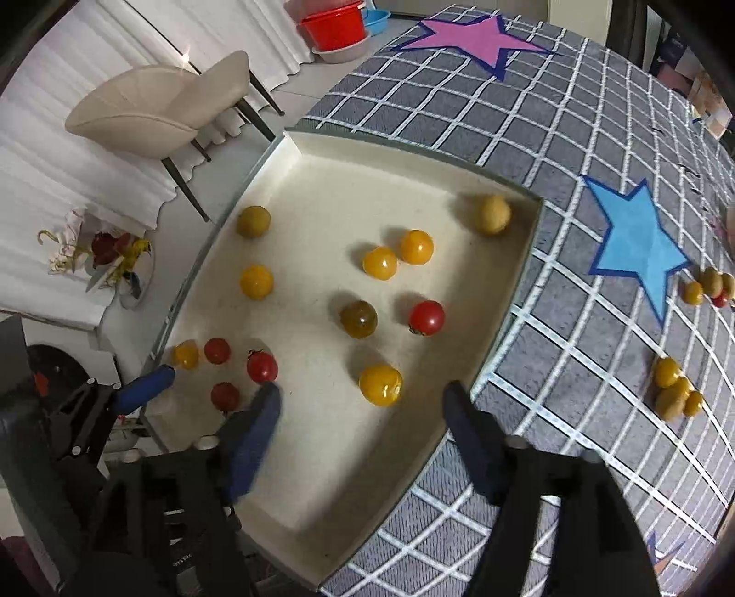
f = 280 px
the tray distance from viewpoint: 16.6 cm
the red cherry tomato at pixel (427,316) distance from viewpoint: 15.3 cm
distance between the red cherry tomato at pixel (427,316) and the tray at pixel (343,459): 10.5 cm
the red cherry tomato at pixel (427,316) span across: 2.0 cm
